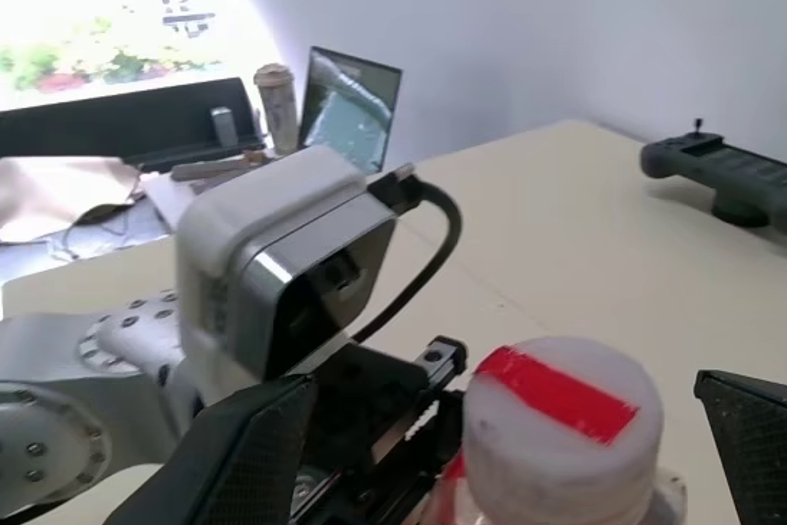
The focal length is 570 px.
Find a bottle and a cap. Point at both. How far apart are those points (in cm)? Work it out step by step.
Bottle: pixel (554, 495), depth ≈ 10.2 cm
Cap: pixel (561, 410), depth ≈ 10.6 cm
Difference in the image plane ≈ 1.5 cm
Depth difference = 10.6 − 10.2 = 0.4 cm
Distance = √(difference in the image plane² + depth difference²) = √(1.5² + 0.4²) = 1.6 cm
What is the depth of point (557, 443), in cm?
10.2
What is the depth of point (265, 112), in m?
1.07
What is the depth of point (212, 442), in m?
0.07
